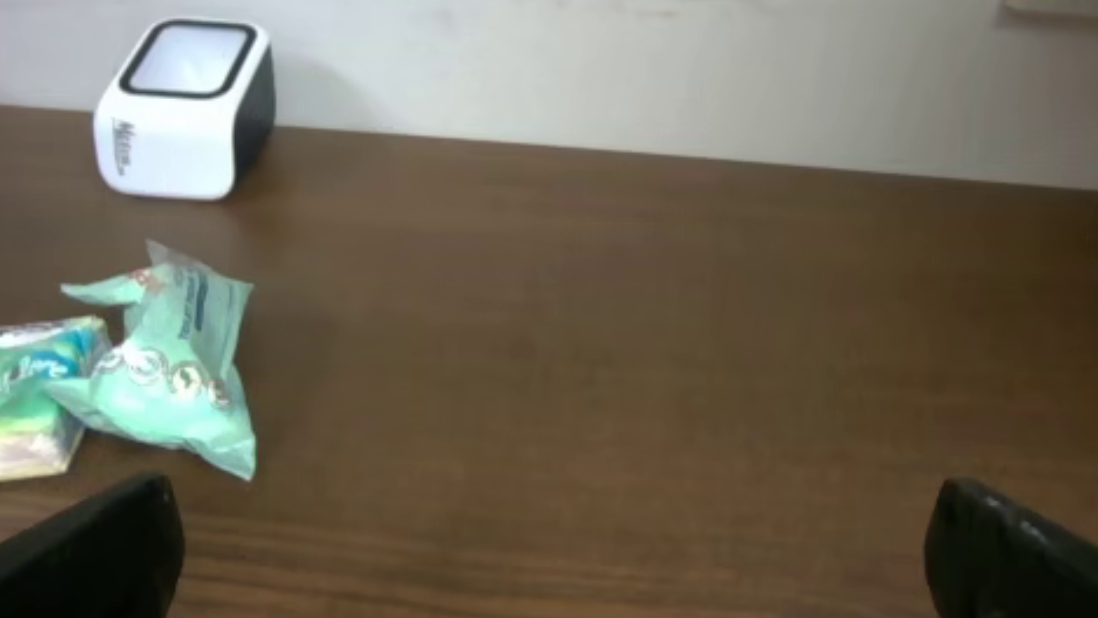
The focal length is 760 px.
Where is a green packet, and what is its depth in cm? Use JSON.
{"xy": [160, 394], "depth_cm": 29.7}
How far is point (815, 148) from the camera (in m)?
0.623
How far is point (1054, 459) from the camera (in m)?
0.351
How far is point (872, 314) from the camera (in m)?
0.445
